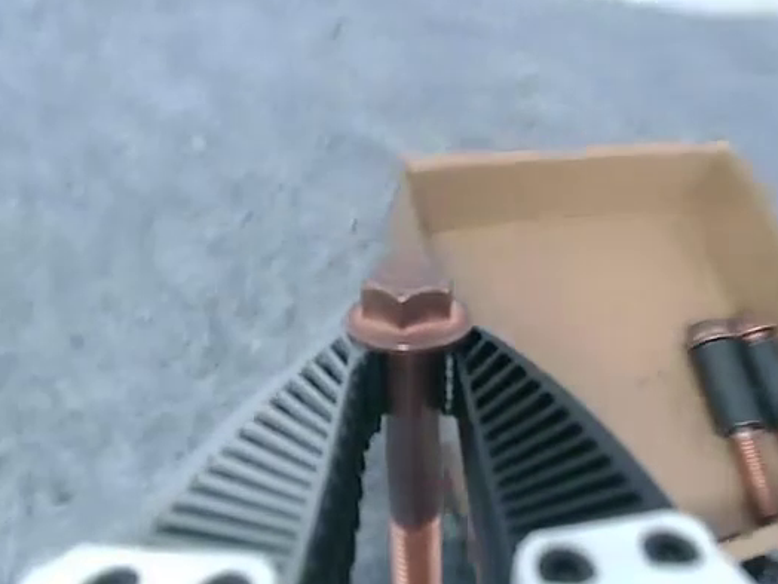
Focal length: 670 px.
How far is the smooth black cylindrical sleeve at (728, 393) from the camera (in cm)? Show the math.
True size ≈ 3.3 cm
Opposite edges: (710, 340), (740, 427)
Apparent size = sqrt((740 - 710)^2 + (427 - 340)^2) = 92 px
Distance = focal length * true size / apparent size = 670 * 3.3 / 92 = 24.0 cm
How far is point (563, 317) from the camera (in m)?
0.267
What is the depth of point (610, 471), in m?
0.084
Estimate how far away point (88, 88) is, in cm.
29.3
